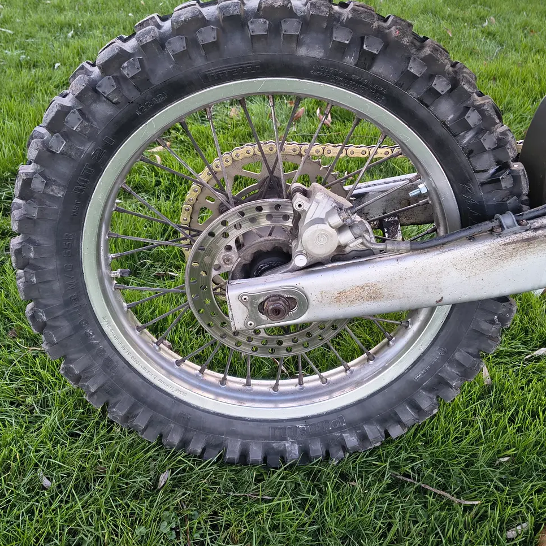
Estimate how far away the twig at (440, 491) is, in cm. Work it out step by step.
Edge pixels: (389, 474), (479, 504)
Real size ≈ 13.6 cm
Apparent size = √((479 - 389)² + (504 - 474)²) = 95 px
Focal length ≈ 630 px
Depth = focal length · real size / apparent size = 630 · 13.6 / 95 = 90.2 cm
